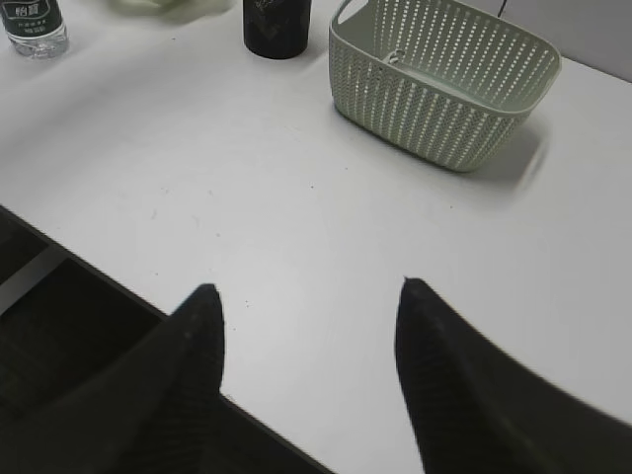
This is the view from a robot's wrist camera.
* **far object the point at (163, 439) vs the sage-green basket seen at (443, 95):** The sage-green basket seen at (443, 95)
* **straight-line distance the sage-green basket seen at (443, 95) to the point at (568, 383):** 23.8 centimetres
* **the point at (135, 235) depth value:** 39.0 centimetres
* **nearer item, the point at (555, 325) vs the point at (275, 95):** The point at (555, 325)
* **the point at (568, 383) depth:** 34.8 centimetres
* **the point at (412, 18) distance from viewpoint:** 52.7 centimetres
